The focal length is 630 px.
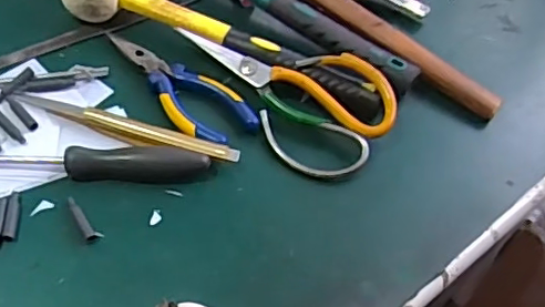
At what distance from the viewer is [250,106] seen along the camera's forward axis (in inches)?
19.82

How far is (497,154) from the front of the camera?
1.706 ft

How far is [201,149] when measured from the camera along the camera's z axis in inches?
18.28

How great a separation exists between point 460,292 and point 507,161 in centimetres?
54.2

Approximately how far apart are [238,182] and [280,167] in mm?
35

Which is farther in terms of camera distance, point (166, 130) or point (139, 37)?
point (139, 37)

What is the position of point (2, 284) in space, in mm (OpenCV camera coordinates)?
(-180, 87, 398)

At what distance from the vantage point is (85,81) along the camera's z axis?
510 mm

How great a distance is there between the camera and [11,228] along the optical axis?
0.42 m

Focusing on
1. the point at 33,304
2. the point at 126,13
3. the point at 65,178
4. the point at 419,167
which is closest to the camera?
the point at 33,304

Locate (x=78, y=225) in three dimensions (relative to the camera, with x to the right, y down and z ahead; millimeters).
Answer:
(-137, 51, 427)

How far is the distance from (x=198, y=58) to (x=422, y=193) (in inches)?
8.25

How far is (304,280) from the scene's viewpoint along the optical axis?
426mm

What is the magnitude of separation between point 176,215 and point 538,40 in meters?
0.38

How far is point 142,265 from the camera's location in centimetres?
42.0

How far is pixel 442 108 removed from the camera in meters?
0.54

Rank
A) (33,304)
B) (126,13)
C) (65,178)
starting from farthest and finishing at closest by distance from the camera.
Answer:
(126,13), (65,178), (33,304)

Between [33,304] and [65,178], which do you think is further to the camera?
[65,178]

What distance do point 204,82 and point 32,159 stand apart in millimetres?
148

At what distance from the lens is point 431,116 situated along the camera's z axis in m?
0.53

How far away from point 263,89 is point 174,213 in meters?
0.13

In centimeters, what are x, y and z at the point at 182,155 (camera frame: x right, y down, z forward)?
(-6.7, 0.2, 45.8)

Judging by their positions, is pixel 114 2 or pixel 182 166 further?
pixel 114 2
